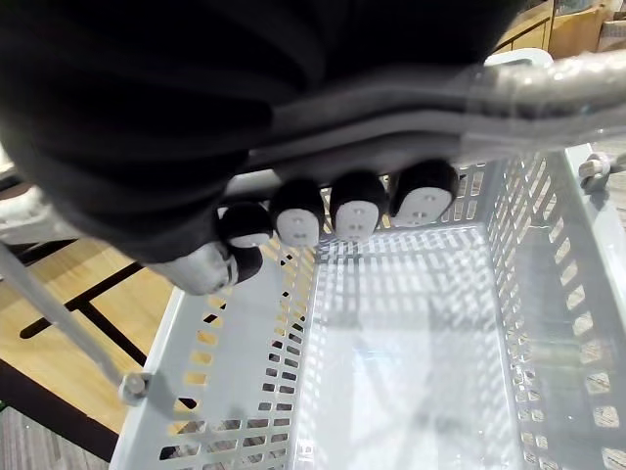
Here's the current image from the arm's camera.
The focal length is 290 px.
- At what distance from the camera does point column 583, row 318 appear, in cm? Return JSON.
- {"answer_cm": 14.1}
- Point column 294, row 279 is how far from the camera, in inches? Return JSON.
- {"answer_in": 13.7}
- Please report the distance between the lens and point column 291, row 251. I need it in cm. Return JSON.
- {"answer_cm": 34.3}
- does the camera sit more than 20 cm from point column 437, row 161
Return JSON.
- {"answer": false}
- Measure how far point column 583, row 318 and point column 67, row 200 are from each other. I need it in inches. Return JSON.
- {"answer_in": 8.1}
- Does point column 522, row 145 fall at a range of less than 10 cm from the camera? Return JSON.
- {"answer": true}
